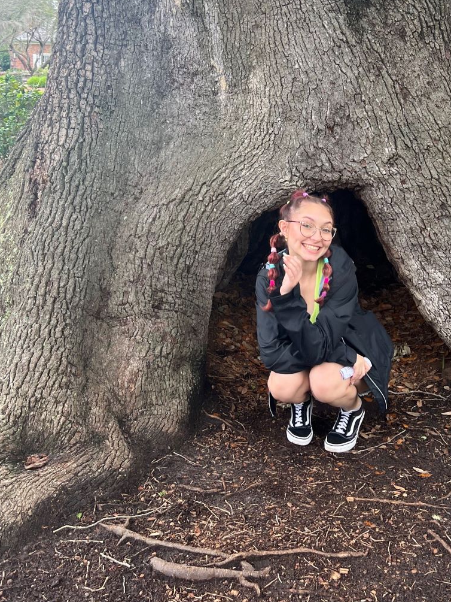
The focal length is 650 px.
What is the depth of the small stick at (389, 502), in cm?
276.4
